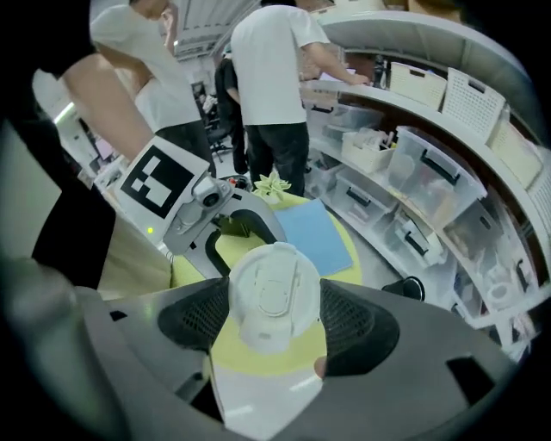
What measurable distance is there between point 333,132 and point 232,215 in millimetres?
1079

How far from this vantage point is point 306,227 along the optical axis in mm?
345

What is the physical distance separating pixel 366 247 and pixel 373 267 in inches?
6.92

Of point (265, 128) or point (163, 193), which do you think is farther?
point (265, 128)

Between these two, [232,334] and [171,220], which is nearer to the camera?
[171,220]

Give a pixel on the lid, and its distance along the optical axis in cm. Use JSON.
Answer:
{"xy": [275, 293], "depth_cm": 8.9}

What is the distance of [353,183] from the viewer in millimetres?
763

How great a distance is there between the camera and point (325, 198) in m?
1.084

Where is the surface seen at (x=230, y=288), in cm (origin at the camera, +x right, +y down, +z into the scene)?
(-3.5, 5.5, 9.1)

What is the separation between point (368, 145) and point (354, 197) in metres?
0.335

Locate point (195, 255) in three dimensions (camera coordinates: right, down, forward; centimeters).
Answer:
(-8.7, 4.1, 12.7)

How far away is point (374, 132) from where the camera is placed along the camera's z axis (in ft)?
1.932

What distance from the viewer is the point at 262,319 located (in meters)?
0.083

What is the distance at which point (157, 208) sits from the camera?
0.304 ft

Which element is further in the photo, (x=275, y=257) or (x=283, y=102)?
(x=283, y=102)

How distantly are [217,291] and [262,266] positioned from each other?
0.121 feet

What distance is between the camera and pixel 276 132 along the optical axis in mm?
545

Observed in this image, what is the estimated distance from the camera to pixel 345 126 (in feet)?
2.302
